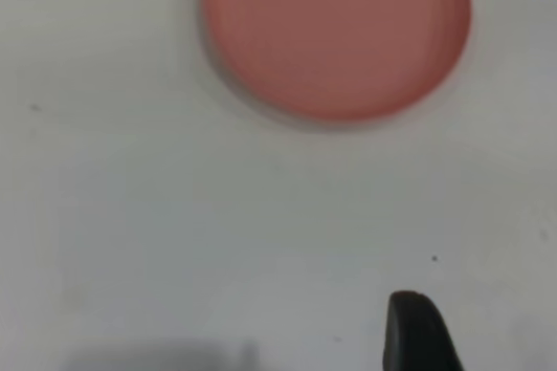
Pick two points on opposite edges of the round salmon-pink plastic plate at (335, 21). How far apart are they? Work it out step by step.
Actual size ≈ 20.3 cm
Edges: (204, 27), (470, 27)
Size in pixels = 470 - 204 = 266 px
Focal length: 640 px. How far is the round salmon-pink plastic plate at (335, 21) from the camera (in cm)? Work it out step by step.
Depth = focal length × actual size / size in pixels = 640 × 20.3 / 266 = 48.8 cm
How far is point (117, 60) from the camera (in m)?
0.47
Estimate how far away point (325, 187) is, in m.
0.46
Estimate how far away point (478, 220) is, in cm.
46.7
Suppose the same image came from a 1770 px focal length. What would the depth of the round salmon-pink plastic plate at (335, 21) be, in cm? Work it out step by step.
Depth = focal length × actual size / size in pixels = 1770 × 20.3 / 266 = 135.1 cm
